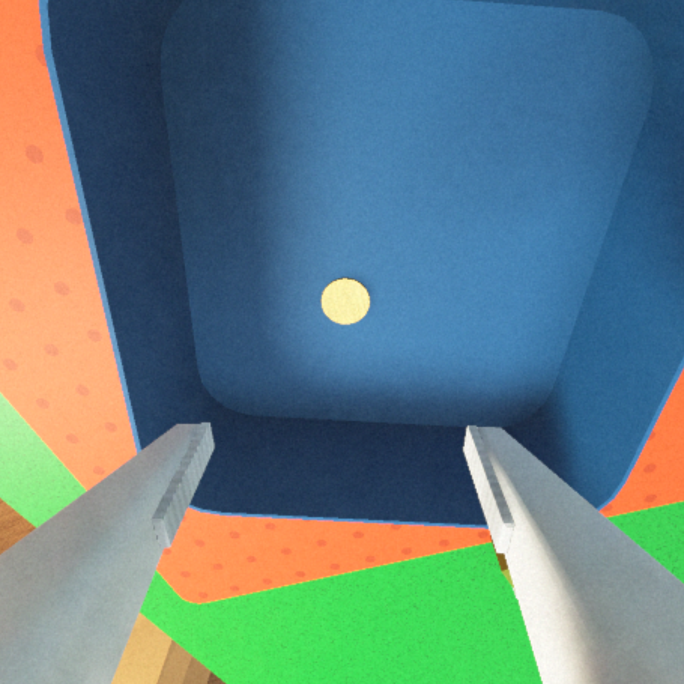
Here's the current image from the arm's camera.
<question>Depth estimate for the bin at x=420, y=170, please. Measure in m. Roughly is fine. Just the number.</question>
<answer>0.19</answer>
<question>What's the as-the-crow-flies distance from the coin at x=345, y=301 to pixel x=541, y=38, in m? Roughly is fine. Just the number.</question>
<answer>0.13</answer>
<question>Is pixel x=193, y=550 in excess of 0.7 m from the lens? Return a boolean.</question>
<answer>False</answer>
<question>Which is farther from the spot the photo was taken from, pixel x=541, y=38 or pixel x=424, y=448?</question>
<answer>pixel x=424, y=448</answer>
